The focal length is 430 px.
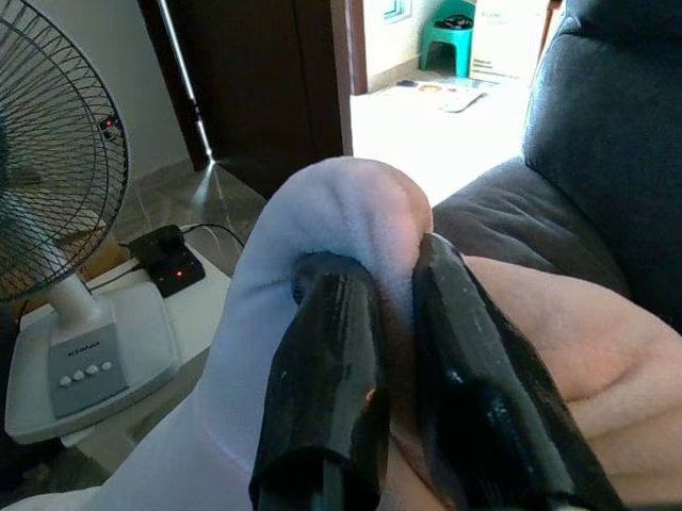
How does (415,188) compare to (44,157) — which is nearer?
(415,188)

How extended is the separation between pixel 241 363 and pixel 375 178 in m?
0.061

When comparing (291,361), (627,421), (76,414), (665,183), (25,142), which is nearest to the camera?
(291,361)

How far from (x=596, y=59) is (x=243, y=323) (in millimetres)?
603

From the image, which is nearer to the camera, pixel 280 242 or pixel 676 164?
pixel 280 242

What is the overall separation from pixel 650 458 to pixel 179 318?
0.759m

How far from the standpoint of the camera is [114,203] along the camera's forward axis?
509 mm

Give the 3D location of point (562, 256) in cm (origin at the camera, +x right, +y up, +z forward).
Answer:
(26.9, -1.3, 52.1)

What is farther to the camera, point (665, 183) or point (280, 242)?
point (665, 183)

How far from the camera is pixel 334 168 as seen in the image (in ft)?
0.321

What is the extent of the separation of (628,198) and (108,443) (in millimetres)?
799

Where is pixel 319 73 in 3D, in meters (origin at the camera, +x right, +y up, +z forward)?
(-0.053, 0.423, 1.063)

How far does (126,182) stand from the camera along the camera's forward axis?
19.97 inches

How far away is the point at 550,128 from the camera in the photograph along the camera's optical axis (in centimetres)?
59.1

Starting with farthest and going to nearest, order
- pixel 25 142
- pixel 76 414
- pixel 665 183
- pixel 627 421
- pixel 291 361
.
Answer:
pixel 76 414
pixel 665 183
pixel 25 142
pixel 627 421
pixel 291 361

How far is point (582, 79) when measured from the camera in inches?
21.64

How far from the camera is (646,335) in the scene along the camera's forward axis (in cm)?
9.7

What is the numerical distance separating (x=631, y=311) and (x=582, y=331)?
0.059 feet

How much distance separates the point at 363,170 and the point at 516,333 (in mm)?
46

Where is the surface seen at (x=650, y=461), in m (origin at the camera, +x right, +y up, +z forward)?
(0.062, -0.043, 0.086)

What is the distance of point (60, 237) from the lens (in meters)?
0.486

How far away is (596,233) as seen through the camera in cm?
55.5

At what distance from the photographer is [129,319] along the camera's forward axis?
70.9 cm
